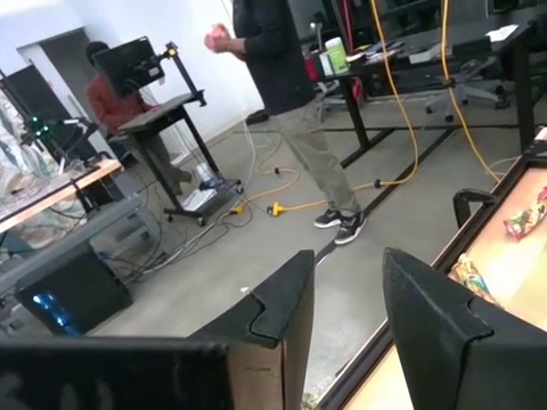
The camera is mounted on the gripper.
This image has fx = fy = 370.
(1) Camera-to-spot at 49,264 range? Give it in m. Leave out the unit.
Solution: 2.80
(2) Taking the spot at 523,47 as the reference, how far behind it is the spot at 38,164 in depth? Give it in m. Leave out the unit.
Solution: 1.33
(3) distance from camera to the spot at 457,271? Give it in m. Leave out the unit.
Solution: 0.56
(4) Let me check the distance from the spot at 487,157 to the spot at 38,164. Give it in m. Leave out the unit.
Solution: 3.57
(5) Find the distance between the spot at 487,157 and the camera. Give it in m. Leave out the unit.
Solution: 2.55
(6) Give me the direct distance from the spot at 17,324 to the spot at 49,264. Give it in m. Leave out the unit.
Solution: 0.68
(7) Determine the distance from the spot at 523,47 to the spot at 457,271. Give it in m. Leave out the unit.
Solution: 2.00
